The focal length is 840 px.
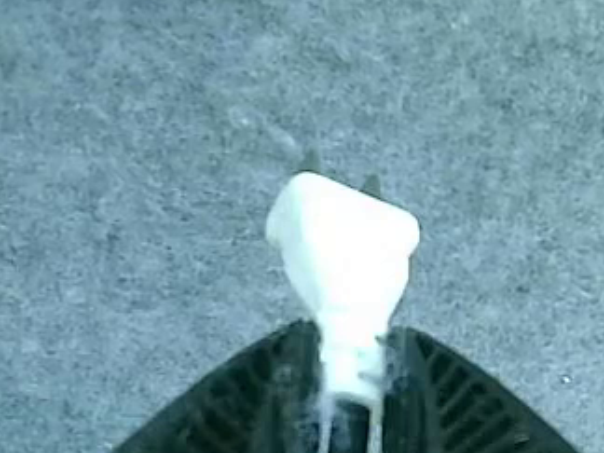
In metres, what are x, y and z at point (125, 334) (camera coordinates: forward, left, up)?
(0.245, 0.049, -0.030)

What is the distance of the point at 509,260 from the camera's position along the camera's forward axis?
0.779 feet

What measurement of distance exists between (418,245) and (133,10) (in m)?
0.099

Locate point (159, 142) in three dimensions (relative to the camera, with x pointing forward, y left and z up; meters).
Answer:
(0.232, 0.038, 0.023)

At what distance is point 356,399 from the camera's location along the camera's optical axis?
12.7cm

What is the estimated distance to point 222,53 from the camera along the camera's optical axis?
0.227 meters

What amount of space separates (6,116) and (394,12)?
106 mm

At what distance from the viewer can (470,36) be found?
0.223 metres

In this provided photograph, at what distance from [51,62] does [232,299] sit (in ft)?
0.260

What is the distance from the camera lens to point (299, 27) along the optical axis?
0.224m

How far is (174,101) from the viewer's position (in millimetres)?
230

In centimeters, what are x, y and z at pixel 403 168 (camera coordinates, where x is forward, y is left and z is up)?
(23.2, -2.8, 1.6)

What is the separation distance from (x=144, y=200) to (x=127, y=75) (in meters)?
0.034

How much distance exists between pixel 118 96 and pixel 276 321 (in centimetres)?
7.6

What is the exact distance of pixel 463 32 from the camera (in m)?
0.223

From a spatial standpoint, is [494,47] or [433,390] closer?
[433,390]

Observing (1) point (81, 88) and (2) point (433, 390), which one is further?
(1) point (81, 88)

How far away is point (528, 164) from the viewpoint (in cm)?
23.1

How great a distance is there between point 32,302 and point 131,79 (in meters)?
0.068

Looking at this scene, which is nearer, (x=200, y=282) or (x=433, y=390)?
(x=433, y=390)

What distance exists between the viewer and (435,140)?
0.230 meters
